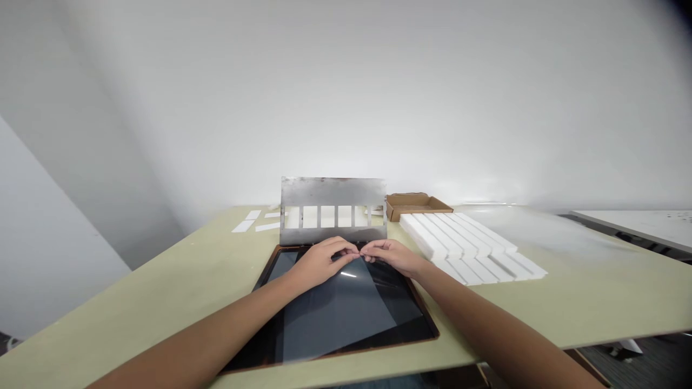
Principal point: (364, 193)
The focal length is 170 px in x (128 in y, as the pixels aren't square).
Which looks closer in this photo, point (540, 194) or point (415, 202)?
point (415, 202)

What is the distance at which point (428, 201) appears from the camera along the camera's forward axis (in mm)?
812

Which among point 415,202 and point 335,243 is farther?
point 415,202

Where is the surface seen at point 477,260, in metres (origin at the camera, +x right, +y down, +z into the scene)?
(0.284, 0.224, 0.431)

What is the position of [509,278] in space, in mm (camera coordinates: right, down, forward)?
(333, 261, 392)

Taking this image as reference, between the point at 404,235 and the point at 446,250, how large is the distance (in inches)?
5.55

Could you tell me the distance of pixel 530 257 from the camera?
0.48 meters

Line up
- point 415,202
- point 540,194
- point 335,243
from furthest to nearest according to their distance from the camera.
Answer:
point 540,194 > point 415,202 > point 335,243

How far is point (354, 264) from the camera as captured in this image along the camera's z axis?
1.209 feet

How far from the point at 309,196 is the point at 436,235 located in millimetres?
383

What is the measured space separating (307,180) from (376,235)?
0.28m

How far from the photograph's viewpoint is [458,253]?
0.44 metres

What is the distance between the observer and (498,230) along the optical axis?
673mm

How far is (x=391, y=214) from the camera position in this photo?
0.63 meters

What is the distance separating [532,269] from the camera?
41.0 cm

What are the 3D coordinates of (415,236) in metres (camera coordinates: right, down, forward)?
(0.152, 0.169, 0.511)

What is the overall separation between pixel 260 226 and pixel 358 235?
336mm

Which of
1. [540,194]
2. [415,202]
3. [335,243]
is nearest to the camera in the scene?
[335,243]

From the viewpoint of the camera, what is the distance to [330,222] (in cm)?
46.8

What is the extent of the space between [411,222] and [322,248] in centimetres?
33.8

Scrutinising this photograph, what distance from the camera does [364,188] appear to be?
0.49 metres

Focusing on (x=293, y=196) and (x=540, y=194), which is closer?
(x=293, y=196)

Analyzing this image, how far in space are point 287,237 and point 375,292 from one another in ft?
0.89
